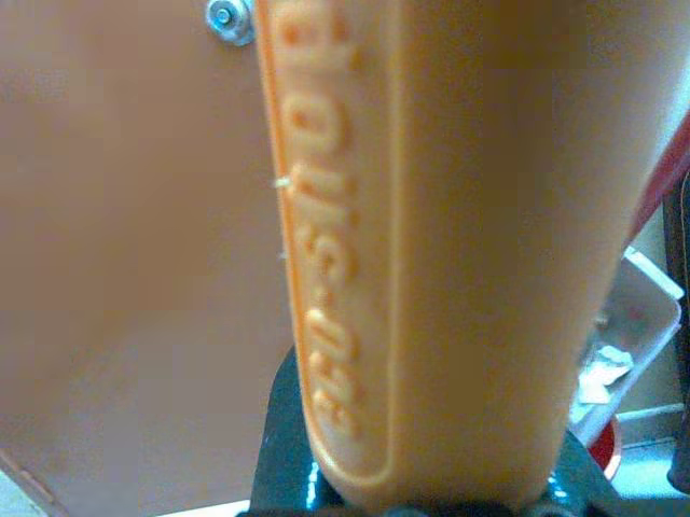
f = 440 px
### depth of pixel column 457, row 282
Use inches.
2.0

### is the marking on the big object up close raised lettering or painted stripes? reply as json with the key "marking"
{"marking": "raised lettering"}

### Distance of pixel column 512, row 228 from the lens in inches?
1.9

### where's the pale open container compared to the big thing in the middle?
it's to the right of the big orange object, further back.

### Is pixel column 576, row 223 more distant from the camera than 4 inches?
Nope

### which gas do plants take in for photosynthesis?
carbon dioxide

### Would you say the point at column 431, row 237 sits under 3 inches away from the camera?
Yep

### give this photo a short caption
close-up of an orange plastic object

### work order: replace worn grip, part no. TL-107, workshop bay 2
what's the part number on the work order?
TL-107

